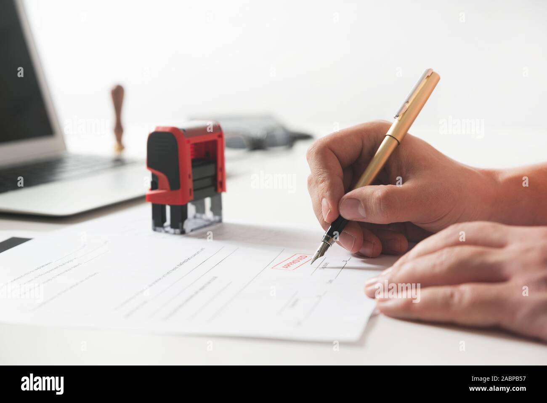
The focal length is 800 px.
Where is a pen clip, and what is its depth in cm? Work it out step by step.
Position in the image: (414, 92)
Edge pixels: (395, 118), (431, 68)
Apparent span = sqrt((431 - 395)^2 + (118 - 68)^2) = 62 px
Actual span: about 3.8 cm
Distance from the camera = focal length * actual span / apparent span = 800 * 3.8 / 62 = 49.0 cm
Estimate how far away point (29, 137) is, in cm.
72.5
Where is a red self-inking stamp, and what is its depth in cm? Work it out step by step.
Position in the image: (186, 176)
Edge pixels: (181, 233), (191, 122)
Apparent span = sqrt((191 - 181)^2 + (233 - 122)^2) = 111 px
Actual span: about 7.1 cm
Distance from the camera = focal length * actual span / apparent span = 800 * 7.1 / 111 = 51.2 cm
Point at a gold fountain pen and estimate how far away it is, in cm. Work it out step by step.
Position in the image: (386, 147)
Edge pixels: (313, 262), (434, 71)
Apparent span = sqrt((434 - 313)^2 + (262 - 71)^2) = 226 px
Actual span: about 13.6 cm
Distance from the camera = focal length * actual span / apparent span = 800 * 13.6 / 226 = 48.1 cm
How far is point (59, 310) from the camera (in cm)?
38.5
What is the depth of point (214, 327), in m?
0.368
